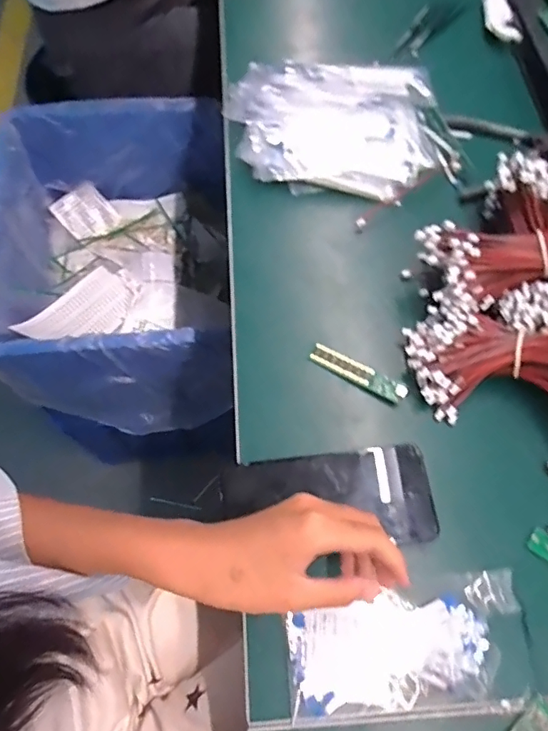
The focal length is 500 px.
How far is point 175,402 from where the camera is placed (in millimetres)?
697

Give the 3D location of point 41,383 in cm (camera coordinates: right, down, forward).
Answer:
(-29.4, 2.3, 62.5)

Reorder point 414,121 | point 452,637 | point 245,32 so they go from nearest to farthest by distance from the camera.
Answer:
point 452,637
point 414,121
point 245,32

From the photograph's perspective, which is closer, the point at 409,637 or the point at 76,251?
the point at 409,637

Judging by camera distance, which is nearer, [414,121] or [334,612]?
[334,612]

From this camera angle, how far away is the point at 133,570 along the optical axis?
0.290 m

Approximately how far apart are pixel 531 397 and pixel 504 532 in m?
0.112

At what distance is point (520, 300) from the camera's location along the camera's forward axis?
1.312 feet

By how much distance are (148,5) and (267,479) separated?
73.4 cm

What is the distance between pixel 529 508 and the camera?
376 millimetres

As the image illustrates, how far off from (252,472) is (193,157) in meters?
0.610

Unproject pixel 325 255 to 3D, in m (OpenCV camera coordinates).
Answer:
(0.052, -0.109, 0.494)

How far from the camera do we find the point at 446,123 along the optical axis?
1.689ft

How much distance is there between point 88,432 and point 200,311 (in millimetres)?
380

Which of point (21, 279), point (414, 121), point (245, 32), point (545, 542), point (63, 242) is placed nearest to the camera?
point (545, 542)

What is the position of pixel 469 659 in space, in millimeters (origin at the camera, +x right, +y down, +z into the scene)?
(127, 191, 322)

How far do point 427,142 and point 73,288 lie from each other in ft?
1.686

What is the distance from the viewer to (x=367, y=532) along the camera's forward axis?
0.953ft

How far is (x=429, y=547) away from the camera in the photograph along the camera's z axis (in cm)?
36.1

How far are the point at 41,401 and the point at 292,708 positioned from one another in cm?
50.5

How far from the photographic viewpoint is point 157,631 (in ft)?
1.526

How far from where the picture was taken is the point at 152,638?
1.513 ft

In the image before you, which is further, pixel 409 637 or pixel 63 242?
pixel 63 242
